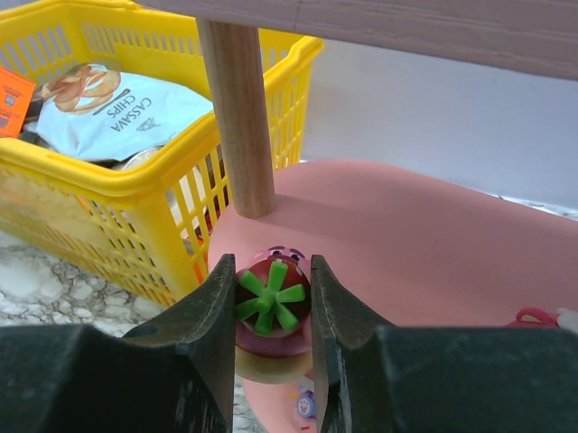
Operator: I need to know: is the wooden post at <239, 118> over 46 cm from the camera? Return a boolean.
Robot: false
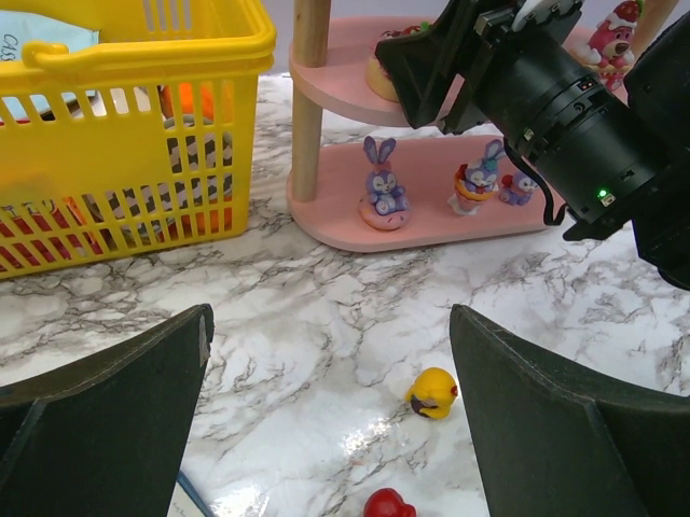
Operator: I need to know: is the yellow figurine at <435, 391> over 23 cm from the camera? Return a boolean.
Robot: true
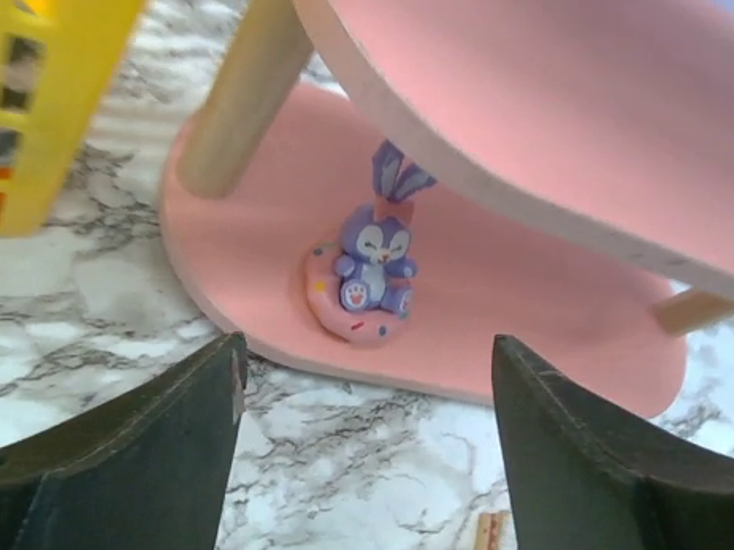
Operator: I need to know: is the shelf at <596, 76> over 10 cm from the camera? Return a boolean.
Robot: true
